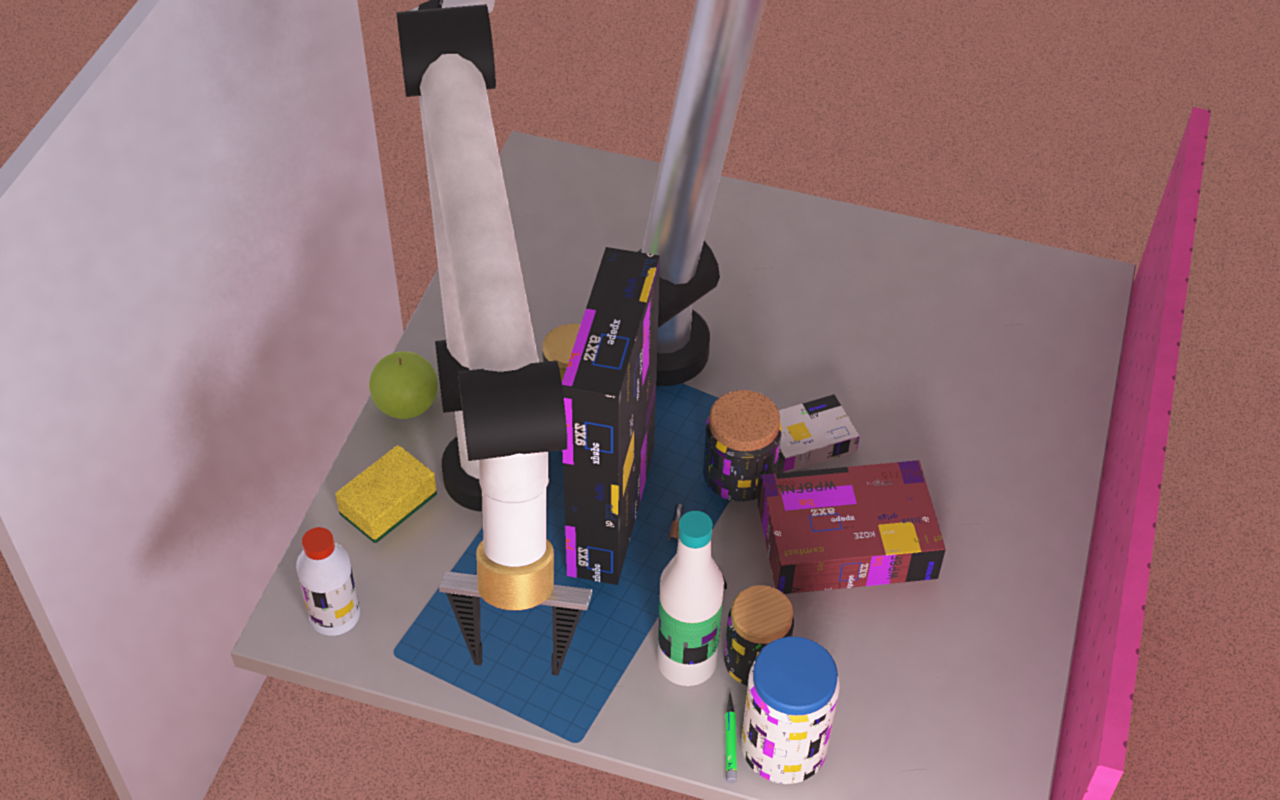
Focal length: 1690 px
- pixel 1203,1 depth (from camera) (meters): 3.43
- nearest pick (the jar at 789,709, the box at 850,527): jar
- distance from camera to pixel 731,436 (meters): 1.75
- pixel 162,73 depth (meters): 1.71
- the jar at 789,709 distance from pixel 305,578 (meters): 0.49
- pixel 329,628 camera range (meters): 1.70
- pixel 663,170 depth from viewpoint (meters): 1.70
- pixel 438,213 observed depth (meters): 1.58
